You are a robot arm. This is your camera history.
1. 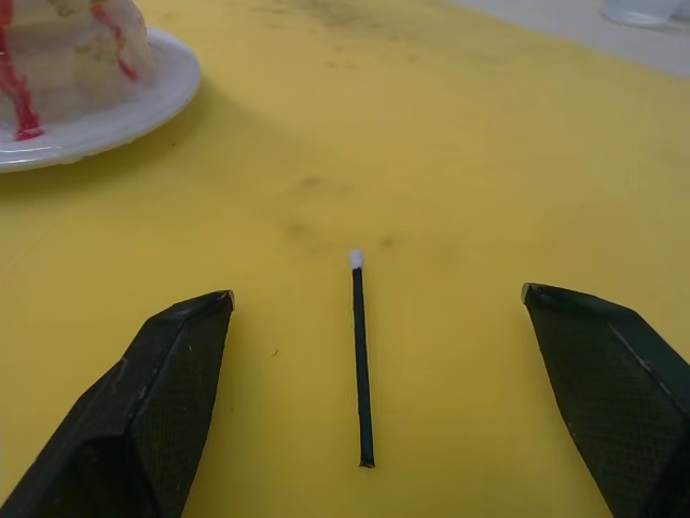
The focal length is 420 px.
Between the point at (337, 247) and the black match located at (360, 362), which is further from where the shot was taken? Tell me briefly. I think the point at (337, 247).
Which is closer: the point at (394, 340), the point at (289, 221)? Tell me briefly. It's the point at (394, 340).
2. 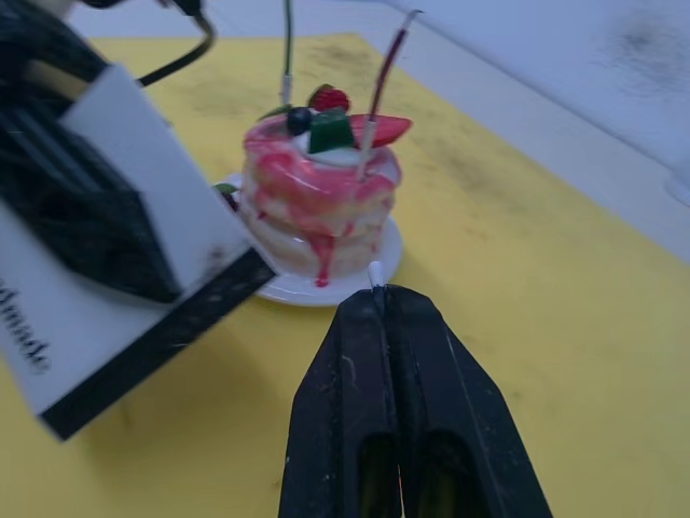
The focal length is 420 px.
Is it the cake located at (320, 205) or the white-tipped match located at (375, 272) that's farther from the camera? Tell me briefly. It's the cake.
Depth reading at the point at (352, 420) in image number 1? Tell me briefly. Its depth is about 9.4 cm.
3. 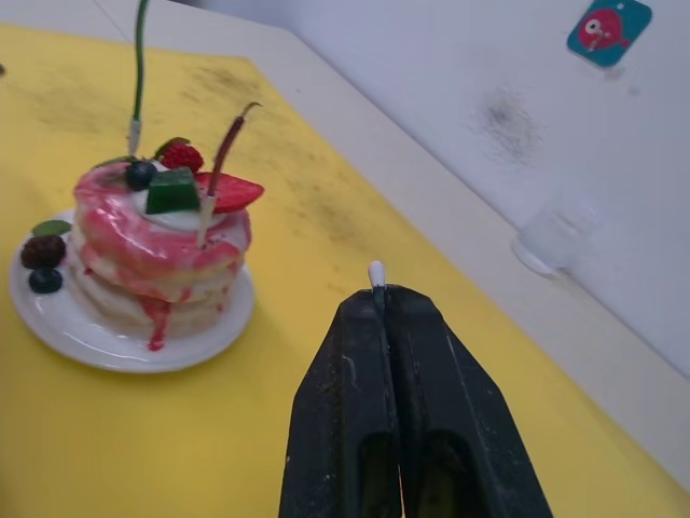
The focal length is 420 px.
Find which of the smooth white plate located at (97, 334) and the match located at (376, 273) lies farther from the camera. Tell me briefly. The smooth white plate is the farther one.
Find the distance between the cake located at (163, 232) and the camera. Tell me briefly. The cake located at (163, 232) sits about 18.6 cm away.
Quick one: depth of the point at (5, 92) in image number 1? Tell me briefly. Approximately 12.1 cm.
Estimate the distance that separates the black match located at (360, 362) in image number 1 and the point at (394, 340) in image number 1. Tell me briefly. Just about 1.4 cm.
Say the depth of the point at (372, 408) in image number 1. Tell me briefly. Looks like 9.6 cm.
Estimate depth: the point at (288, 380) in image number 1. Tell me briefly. Its depth is about 9.9 cm.
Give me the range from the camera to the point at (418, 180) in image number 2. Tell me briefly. It's about 35.4 cm away.
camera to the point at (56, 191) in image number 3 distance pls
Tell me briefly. Maybe 26.8 cm.
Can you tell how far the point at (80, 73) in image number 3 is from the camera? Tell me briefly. Roughly 37.6 cm from the viewpoint.
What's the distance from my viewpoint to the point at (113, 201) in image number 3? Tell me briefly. I'd say 18.7 cm.
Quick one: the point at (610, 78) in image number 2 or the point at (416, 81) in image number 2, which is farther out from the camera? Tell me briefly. That's the point at (610, 78) in image number 2.
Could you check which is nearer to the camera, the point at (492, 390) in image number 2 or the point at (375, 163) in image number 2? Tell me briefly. Going with the point at (492, 390) in image number 2.
